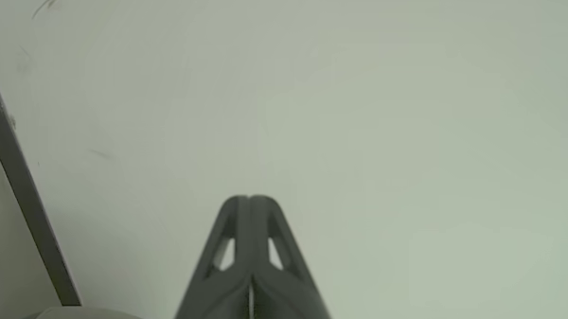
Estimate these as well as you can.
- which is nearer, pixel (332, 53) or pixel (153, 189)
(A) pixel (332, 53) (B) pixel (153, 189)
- A
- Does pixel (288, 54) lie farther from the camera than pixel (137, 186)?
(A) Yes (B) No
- B
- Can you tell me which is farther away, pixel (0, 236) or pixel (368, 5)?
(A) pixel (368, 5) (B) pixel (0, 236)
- B
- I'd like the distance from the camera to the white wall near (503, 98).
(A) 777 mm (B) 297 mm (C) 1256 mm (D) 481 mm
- A
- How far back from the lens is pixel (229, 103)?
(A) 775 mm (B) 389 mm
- A
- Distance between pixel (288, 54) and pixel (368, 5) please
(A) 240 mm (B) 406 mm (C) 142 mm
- C
